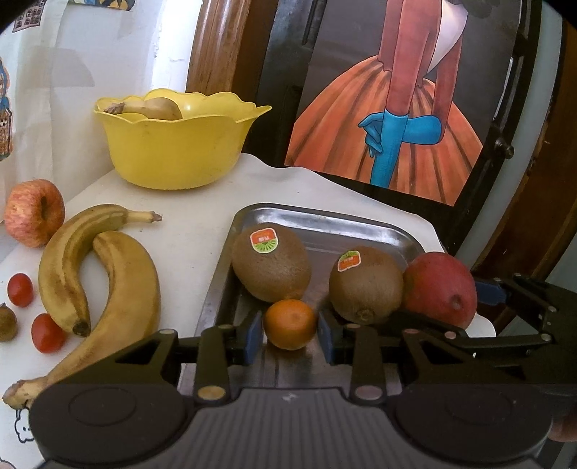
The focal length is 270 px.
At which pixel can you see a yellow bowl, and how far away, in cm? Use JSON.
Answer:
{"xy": [173, 152], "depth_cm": 23.2}

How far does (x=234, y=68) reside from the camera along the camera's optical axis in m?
0.34

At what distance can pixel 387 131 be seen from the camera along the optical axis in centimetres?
61.9

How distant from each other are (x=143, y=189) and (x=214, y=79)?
0.21 meters

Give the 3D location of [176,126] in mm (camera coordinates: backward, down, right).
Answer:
(-206, -112, -101)

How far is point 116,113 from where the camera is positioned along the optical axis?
0.19 m

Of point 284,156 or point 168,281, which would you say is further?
point 284,156

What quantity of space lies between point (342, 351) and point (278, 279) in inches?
3.31

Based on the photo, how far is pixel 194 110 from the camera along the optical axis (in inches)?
13.47

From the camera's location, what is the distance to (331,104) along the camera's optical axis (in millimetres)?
572

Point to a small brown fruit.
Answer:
(5, 323)

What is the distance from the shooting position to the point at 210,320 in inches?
6.24

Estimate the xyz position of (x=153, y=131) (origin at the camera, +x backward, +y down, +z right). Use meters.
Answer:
(-0.203, -0.109, -0.124)

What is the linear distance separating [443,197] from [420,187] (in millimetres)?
111

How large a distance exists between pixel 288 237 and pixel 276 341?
0.07m

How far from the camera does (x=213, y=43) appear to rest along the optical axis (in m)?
0.30

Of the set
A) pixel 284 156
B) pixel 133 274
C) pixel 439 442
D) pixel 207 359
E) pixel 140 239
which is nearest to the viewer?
pixel 439 442

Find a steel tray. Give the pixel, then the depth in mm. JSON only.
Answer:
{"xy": [325, 220], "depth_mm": 287}

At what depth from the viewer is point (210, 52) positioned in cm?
31.1

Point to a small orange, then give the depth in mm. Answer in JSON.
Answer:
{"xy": [289, 325], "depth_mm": 155}

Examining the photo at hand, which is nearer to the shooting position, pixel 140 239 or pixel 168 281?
pixel 168 281
